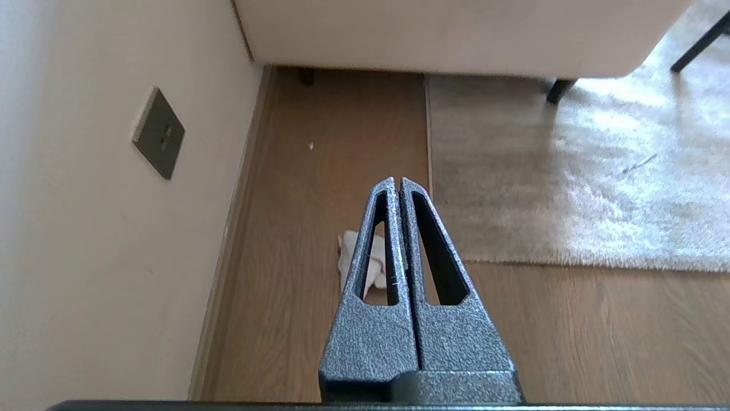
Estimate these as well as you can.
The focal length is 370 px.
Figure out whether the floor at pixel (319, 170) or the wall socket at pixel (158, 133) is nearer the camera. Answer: the wall socket
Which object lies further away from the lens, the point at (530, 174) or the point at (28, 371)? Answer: the point at (530, 174)
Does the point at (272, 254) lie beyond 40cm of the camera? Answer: yes
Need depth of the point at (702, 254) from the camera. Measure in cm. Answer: ~78.7cm
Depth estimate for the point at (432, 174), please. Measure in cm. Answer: ~86.3cm
